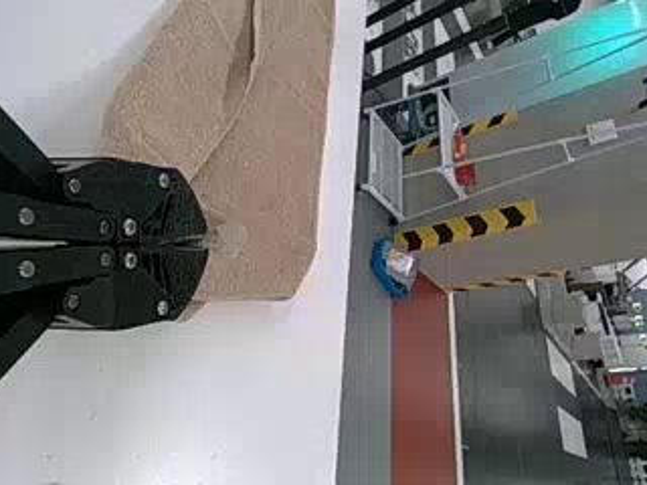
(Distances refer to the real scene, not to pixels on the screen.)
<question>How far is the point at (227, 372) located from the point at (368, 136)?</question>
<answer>That's roughly 2.21 m.</answer>
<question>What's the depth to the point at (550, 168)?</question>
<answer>That's 2.02 m.</answer>
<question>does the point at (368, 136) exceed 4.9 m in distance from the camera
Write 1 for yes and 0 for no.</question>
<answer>0</answer>
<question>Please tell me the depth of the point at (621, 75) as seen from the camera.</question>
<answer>Maybe 2.10 m.</answer>
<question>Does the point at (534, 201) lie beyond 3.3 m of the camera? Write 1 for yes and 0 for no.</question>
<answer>0</answer>
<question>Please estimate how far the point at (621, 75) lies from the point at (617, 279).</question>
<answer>Around 8.96 m, point to point.</answer>
